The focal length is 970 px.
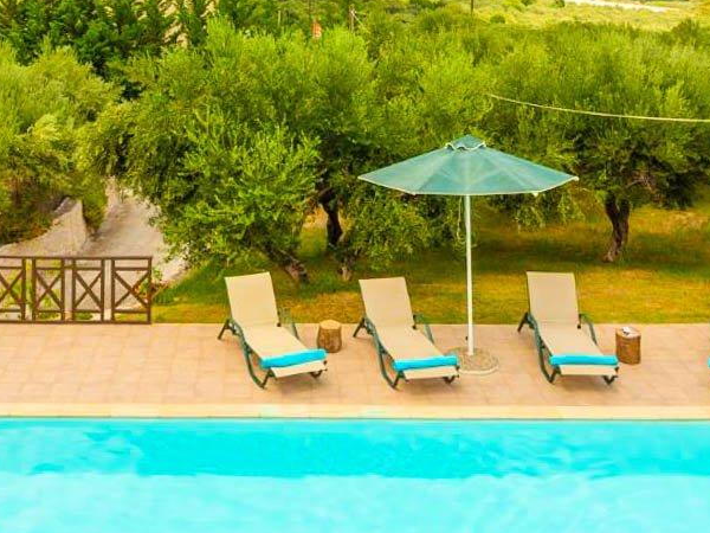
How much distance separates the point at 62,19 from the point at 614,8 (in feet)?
128

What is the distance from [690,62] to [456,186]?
8683 mm

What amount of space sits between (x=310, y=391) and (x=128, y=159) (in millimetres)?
6254

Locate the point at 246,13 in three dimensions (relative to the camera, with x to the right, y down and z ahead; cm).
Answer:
(-492, -1144, 4292)

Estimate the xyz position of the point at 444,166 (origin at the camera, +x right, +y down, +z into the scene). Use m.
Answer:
(1.04, -1.20, 11.48)

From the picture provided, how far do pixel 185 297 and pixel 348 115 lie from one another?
147 inches

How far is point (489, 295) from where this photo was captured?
15.1 m

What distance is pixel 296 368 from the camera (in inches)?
411

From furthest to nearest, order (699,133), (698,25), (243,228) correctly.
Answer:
(698,25) > (699,133) > (243,228)

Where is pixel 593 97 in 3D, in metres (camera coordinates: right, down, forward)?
(4.10, -2.93, 16.78)

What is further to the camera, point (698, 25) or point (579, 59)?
point (698, 25)

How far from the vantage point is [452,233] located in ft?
52.0

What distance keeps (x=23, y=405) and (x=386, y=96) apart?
9015 mm

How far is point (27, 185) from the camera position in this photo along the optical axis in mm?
23130

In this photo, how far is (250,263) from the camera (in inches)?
614

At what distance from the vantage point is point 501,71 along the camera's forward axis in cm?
1810

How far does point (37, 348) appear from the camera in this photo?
11.5 metres

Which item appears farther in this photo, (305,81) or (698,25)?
(698,25)

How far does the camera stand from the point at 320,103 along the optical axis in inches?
571

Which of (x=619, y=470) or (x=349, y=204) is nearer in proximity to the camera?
(x=619, y=470)

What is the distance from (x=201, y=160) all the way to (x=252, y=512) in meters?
6.38

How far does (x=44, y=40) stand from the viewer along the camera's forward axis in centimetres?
3595

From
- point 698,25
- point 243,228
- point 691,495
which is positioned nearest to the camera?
point 691,495
